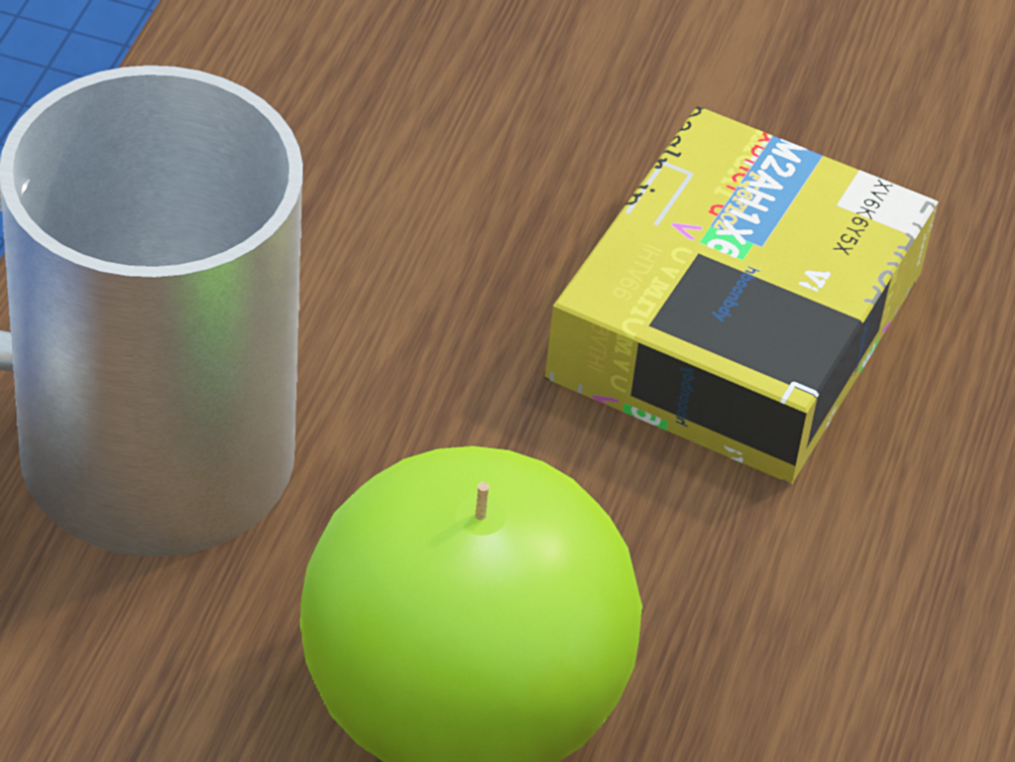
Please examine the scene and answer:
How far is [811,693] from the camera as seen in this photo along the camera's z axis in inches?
30.15

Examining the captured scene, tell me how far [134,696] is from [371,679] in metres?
0.080

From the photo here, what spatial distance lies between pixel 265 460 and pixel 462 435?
2.44 inches

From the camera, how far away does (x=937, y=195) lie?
2.905ft

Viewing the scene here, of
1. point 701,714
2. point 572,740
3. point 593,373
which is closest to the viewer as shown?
point 572,740

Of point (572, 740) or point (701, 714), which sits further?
point (701, 714)

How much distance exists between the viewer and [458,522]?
0.700 m

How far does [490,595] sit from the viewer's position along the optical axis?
27.24 inches

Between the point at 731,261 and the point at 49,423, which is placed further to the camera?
the point at 731,261

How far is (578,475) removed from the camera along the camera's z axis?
807mm

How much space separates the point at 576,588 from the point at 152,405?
11.3cm

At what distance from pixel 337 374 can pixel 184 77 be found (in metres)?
0.107

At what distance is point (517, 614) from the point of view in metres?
0.692

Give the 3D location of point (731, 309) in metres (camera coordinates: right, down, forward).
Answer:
(0.057, -0.018, 0.810)

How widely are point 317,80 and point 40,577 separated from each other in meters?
0.194

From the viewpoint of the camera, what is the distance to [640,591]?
30.84 inches

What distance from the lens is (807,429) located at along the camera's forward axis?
0.798 meters

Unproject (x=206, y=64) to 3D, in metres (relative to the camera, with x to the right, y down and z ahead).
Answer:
(-0.086, -0.090, 0.901)

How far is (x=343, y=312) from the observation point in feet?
2.756

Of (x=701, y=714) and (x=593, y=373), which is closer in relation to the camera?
(x=701, y=714)

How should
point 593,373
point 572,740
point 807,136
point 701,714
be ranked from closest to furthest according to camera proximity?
point 572,740, point 701,714, point 593,373, point 807,136

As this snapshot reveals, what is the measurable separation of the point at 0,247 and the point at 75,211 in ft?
3.780

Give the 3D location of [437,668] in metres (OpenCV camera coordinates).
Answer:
(-0.015, 0.063, 0.691)
